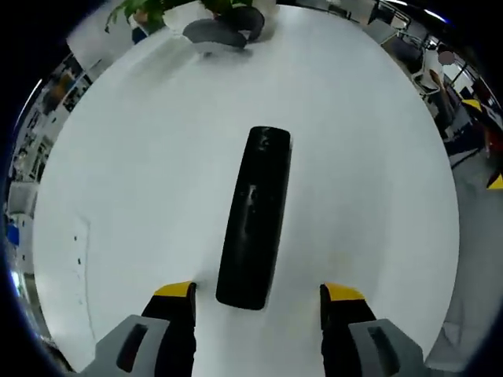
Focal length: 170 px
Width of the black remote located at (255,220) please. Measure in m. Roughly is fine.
0.04 metres
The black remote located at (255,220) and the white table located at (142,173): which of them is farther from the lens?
the white table
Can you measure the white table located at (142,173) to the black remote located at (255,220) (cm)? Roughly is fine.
14 centimetres
